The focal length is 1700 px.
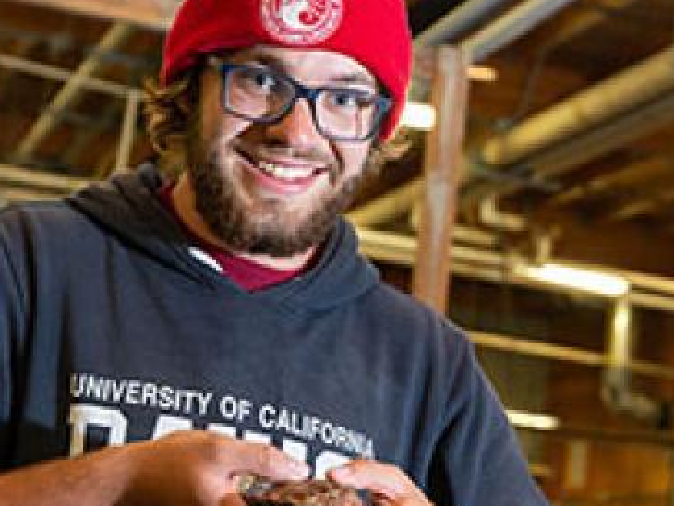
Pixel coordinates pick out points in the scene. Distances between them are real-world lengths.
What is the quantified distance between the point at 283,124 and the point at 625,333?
7.26 m

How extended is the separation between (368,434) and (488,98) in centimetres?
615

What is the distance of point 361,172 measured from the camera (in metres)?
1.37

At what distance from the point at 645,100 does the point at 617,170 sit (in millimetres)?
1232

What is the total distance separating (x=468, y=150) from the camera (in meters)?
7.66

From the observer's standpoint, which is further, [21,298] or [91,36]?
[91,36]

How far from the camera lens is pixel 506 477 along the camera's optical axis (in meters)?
1.40

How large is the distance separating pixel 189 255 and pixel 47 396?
6.4 inches

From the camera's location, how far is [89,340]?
4.15ft

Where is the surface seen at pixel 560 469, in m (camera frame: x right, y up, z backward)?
(1.07, -1.04, -8.14)

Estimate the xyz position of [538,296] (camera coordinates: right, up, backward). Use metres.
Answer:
(0.91, -0.20, -7.69)

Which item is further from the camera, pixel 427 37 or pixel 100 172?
pixel 100 172

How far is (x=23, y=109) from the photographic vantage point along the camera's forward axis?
275 inches

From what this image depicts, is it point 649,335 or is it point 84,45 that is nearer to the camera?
point 84,45

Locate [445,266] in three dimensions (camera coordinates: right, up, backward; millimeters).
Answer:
(278, -36, -4347)

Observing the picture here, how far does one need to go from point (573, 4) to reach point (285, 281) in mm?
5568

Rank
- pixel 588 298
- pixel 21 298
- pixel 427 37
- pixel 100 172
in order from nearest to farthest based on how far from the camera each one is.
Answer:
pixel 21 298 < pixel 427 37 < pixel 100 172 < pixel 588 298

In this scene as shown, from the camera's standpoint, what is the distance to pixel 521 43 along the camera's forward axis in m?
7.16

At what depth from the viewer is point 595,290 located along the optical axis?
8249mm

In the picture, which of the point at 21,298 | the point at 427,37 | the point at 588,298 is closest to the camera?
the point at 21,298

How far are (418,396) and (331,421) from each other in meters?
0.11

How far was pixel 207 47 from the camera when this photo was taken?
1.39m

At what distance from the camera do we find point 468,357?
1452 mm
